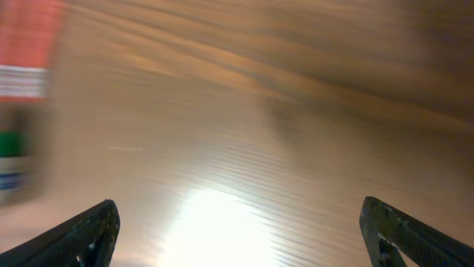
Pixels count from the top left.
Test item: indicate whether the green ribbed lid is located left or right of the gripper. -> left
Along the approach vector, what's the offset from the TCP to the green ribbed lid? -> 6.4 in
